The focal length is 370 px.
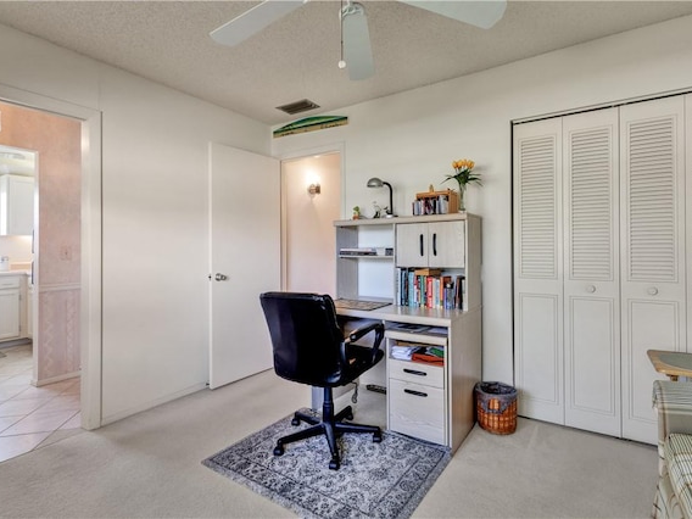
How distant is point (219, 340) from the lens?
128 inches

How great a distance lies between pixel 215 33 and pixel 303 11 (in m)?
0.66

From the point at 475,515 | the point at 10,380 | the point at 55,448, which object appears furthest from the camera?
the point at 10,380

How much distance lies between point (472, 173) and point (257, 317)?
2314 millimetres

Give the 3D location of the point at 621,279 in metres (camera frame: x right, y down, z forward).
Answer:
(1.70, 0.12, 2.21)

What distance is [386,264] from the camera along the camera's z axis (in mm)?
3118

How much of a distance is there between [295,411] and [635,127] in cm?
291

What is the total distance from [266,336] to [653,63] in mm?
3574

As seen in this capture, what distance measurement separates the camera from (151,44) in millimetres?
2360

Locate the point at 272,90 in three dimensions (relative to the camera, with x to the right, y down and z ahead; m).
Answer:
(-0.60, -1.37, 3.02)

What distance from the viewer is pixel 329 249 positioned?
14.2ft

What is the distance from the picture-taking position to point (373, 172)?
3.18 meters

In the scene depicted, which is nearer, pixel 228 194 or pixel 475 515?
pixel 475 515

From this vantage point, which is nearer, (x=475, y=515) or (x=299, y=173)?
(x=475, y=515)

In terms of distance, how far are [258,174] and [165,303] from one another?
146 cm

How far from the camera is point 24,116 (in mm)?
3408

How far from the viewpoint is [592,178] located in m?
2.29

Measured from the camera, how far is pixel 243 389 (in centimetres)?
320

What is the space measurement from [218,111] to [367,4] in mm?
1914

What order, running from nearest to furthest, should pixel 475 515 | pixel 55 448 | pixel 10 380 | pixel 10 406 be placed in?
pixel 475 515 → pixel 55 448 → pixel 10 406 → pixel 10 380

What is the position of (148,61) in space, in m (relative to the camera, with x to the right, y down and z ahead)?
(-1.35, -1.35, 2.57)

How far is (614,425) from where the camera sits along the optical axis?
222 cm

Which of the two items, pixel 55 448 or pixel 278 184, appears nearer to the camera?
pixel 55 448
